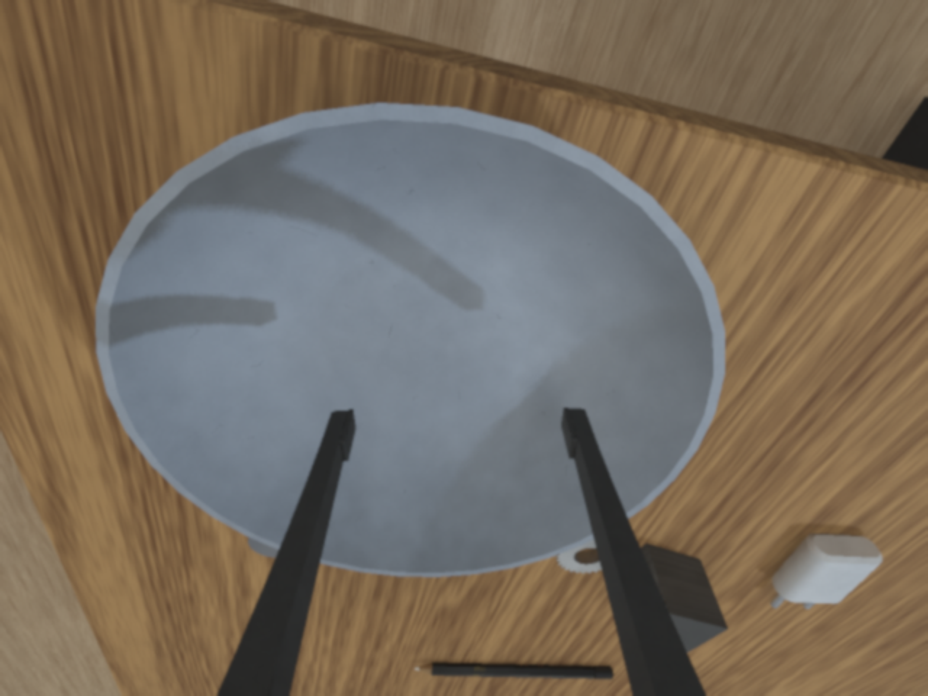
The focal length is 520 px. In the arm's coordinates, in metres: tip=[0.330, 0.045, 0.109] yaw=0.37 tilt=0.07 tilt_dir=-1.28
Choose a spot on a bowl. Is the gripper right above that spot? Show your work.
Bowl: at (412, 329)
Where the gripper would land: (458, 349)
Offset right in the image ≈ -0.016 m
Offset up in the image ≈ 0.009 m
Image right, in the arm's axes = (cos(yaw), sin(yaw)) = (cos(0.37), sin(0.37)) = (0.932, 0.362)
Image up, in the arm's axes = (-sin(yaw), cos(yaw)) = (-0.362, 0.932)
Move = offset right * image right + offset up * image up = -0.016 * (0.932, 0.362) + 0.009 * (-0.362, 0.932) = (-0.018, 0.003) m
Goal = tip + move = (0.330, 0.045) + (-0.018, 0.003) = (0.312, 0.048) m
Distance to move = sqrt((-0.018)^2 + 0.003^2) = 0.018 m
Lined up (within 0.02 m)? 0.018 < 0.02, so yes
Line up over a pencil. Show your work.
Pencil: at (518, 670)
Where the gripper would land: (458, 349)
Offset right in the image ≈ 0.037 m
Offset up in the image ≈ -0.273 m
Image right, in the arm's axes = (cos(yaw), sin(yaw)) = (cos(0.37), sin(0.37)) = (0.932, 0.362)
Image up, in the arm's axes = (-sin(yaw), cos(yaw)) = (-0.362, 0.932)
Move = offset right * image right + offset up * image up = 0.037 * (0.932, 0.362) + (-0.273) * (-0.362, 0.932) = (0.133, -0.241) m
Goal = tip + move = (0.330, 0.045) + (0.133, -0.241) = (0.463, -0.196) m
Distance to move = sqrt(0.133^2 + (-0.241)^2) = 0.275 m
Already lined up (within 0.02 m)? 0.275 >= 0.02, so no
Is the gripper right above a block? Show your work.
Block: at (686, 595)
Where the gripper would land: (458, 349)
Offset right in the image ≈ 0.109 m
Offset up in the image ≈ -0.137 m
Image right, in the arm's axes = (cos(yaw), sin(yaw)) = (cos(0.37), sin(0.37)) = (0.932, 0.362)
Image up, in the arm's axes = (-sin(yaw), cos(yaw)) = (-0.362, 0.932)
Move = offset right * image right + offset up * image up = 0.109 * (0.932, 0.362) + (-0.137) * (-0.362, 0.932) = (0.151, -0.088) m
Goal = tip + move = (0.330, 0.045) + (0.151, -0.088) = (0.481, -0.043) m
Distance to move = sqrt(0.151^2 + (-0.088)^2) = 0.175 m
Lined up (within 0.02 m)? 0.175 >= 0.02, so no
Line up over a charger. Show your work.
Charger: at (824, 569)
Where the gripper would land: (458, 349)
Offset right in the image ≈ 0.178 m
Offset up in the image ≈ -0.128 m
Image right, in the arm's axes = (cos(yaw), sin(yaw)) = (cos(0.37), sin(0.37)) = (0.932, 0.362)
Image up, in the arm's axes = (-sin(yaw), cos(yaw)) = (-0.362, 0.932)
Move = offset right * image right + offset up * image up = 0.178 * (0.932, 0.362) + (-0.128) * (-0.362, 0.932) = (0.212, -0.055) m
Goal = tip + move = (0.330, 0.045) + (0.212, -0.055) = (0.542, -0.010) m
Distance to move = sqrt(0.212^2 + (-0.055)^2) = 0.219 m
Already lined up (within 0.02 m)? 0.219 >= 0.02, so no
